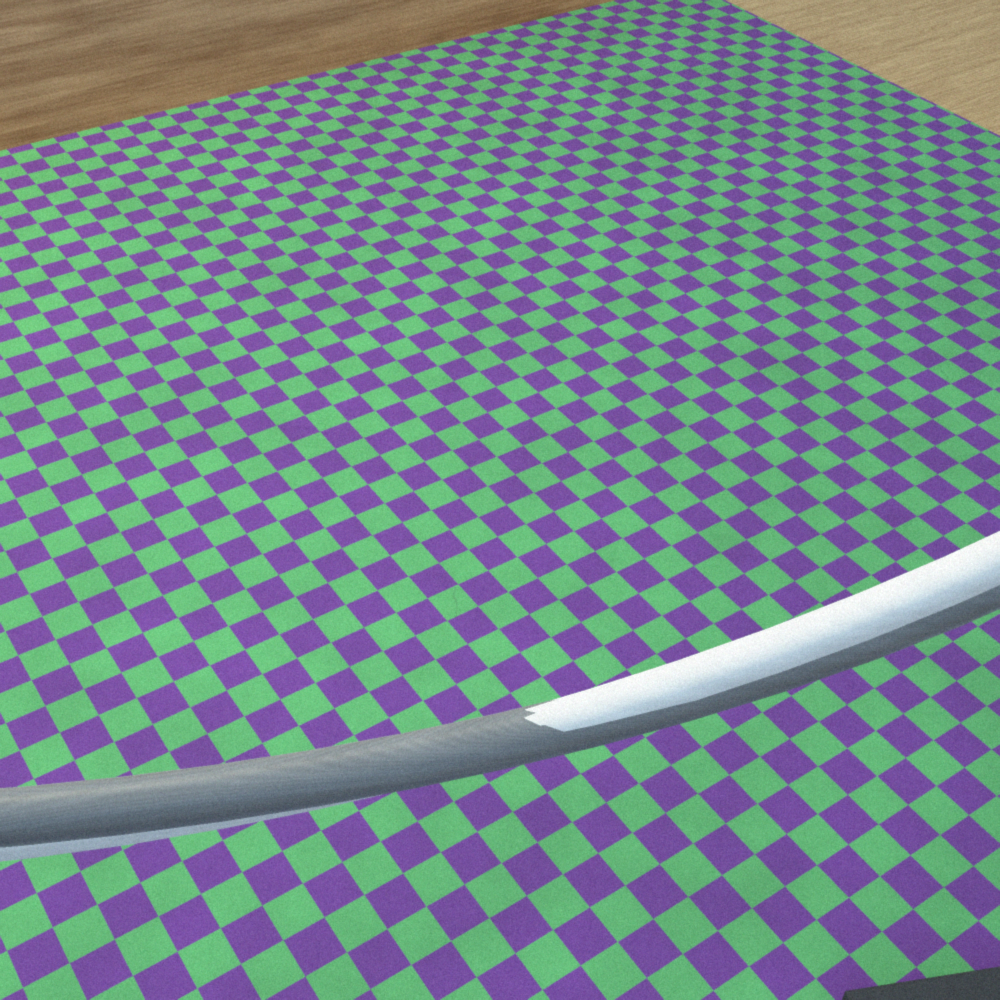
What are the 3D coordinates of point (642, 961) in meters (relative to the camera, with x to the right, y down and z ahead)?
(0.055, 0.177, 0.505)

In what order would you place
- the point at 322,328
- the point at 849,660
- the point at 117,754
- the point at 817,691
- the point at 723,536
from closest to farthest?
the point at 849,660, the point at 117,754, the point at 817,691, the point at 723,536, the point at 322,328

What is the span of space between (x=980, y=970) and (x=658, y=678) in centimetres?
28.1

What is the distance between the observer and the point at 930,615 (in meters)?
0.287

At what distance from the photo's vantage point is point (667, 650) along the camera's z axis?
625mm

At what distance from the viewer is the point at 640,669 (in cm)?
61.6

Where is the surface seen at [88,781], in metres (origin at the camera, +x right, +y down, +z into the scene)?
(-0.090, 0.061, 0.287)

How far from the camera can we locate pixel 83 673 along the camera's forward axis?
60.5cm

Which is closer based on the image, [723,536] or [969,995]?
[969,995]

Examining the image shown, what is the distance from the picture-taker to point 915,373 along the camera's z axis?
79.8cm

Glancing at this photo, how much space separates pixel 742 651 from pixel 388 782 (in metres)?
0.083

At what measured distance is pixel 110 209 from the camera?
3.020ft

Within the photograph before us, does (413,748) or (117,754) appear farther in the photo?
(117,754)

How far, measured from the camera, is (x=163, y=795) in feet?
0.936

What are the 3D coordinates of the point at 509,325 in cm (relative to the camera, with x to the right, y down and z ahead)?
(0.6, -10.9, 82.6)

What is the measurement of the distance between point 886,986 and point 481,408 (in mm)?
392

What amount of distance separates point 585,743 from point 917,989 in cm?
26.4

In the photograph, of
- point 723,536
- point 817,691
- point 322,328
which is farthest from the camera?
point 322,328

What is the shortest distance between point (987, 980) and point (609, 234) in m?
0.568

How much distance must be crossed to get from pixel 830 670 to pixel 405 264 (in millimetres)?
631

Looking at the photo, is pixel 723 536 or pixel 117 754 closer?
pixel 117 754

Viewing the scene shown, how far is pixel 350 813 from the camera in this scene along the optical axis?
0.552 m

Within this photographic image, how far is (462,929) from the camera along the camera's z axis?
1.684 ft
